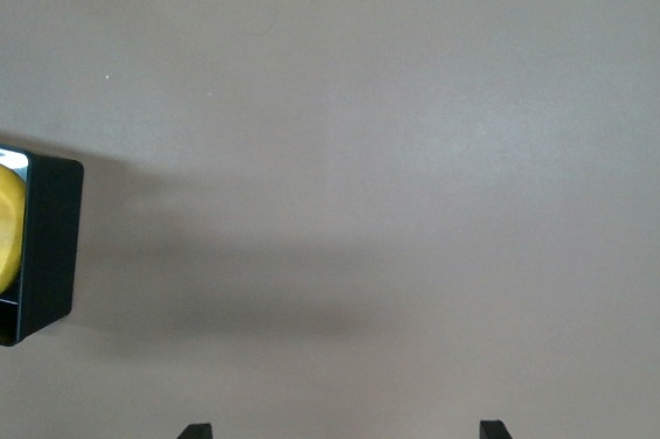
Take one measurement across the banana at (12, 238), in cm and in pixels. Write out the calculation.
True span ≈ 13.5 cm
Edge pixels: (12, 172), (12, 283)
Span in pixels = 283 − 172 = 111 px
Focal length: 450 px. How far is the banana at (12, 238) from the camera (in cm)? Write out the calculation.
Distance = focal length × true span / span in pixels = 450 × 13.5 / 111 = 54.7 cm
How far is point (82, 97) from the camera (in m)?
0.60
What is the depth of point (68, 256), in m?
0.61
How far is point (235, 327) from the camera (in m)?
0.64
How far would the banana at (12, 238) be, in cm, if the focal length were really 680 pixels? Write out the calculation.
Distance = focal length × true span / span in pixels = 680 × 13.5 / 111 = 82.7 cm
